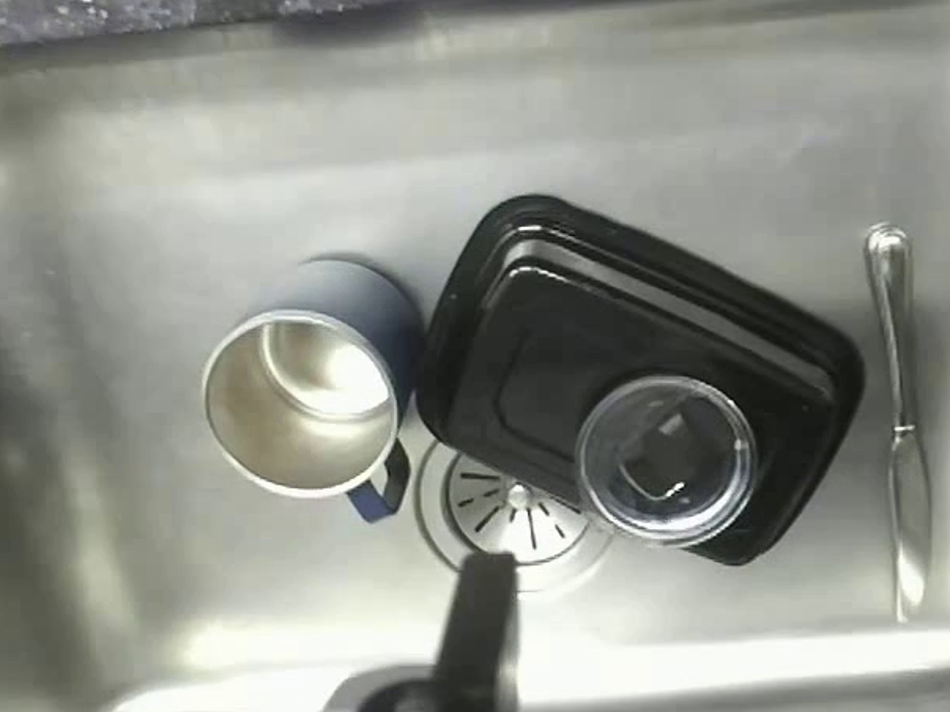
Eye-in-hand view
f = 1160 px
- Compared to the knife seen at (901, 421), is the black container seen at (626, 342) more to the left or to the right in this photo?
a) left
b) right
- a)
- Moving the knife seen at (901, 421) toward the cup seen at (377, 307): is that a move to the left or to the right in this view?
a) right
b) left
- b)
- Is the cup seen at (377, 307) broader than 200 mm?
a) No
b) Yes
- a)
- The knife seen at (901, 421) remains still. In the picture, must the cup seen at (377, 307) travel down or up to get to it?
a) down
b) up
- a)
